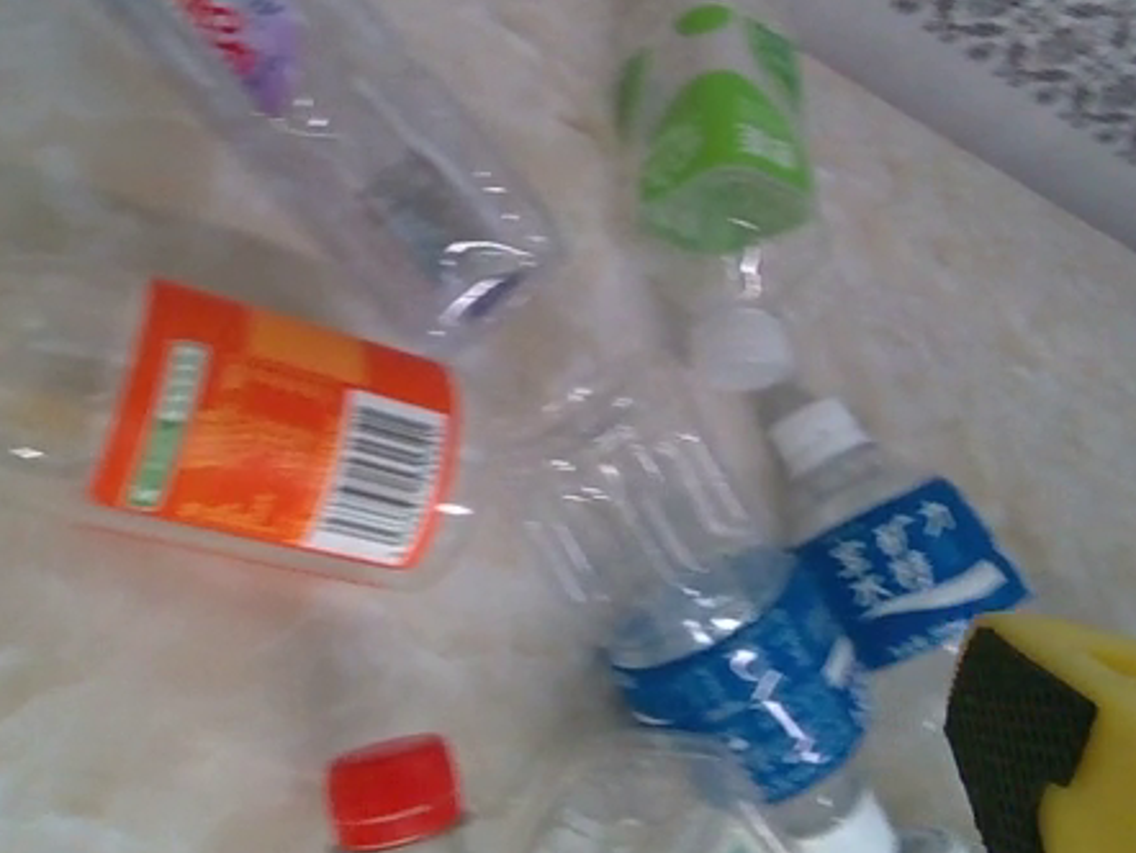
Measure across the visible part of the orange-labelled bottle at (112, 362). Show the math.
Physical span ≈ 5.4 cm
Opposite edges: (69, 518), (138, 273)
Span in the image = √((138 − 69)² + (518 − 273)²) = 255 px
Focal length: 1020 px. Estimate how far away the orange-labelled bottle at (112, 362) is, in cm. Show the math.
Depth = focal length × physical span ÷ span in the image = 1020 × 5.4 ÷ 255 = 21.6 cm
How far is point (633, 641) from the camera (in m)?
0.29
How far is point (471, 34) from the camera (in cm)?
38.1
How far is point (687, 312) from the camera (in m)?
0.37
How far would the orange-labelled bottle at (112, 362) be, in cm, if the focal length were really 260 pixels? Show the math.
Depth = focal length × physical span ÷ span in the image = 260 × 5.4 ÷ 255 = 5.5 cm
